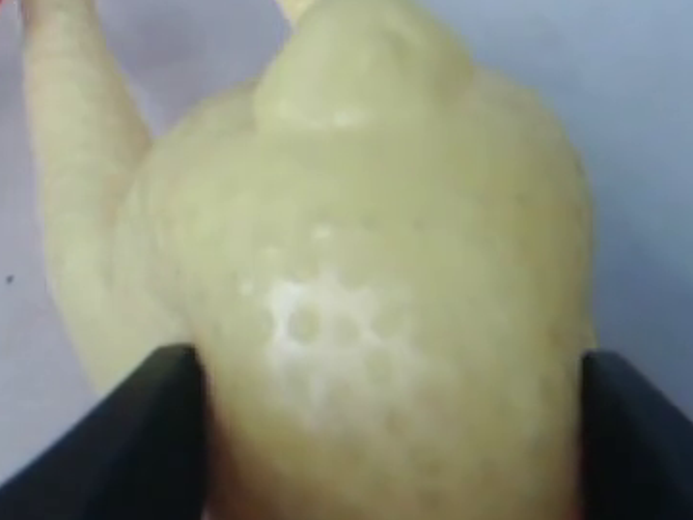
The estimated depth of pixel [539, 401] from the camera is 10.7 cm.
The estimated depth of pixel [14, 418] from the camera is 21.8 cm.
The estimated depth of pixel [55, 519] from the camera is 8.2 cm.
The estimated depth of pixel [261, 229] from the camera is 10.9 cm.
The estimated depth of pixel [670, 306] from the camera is 28.7 cm.
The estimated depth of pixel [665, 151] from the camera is 31.1 cm.
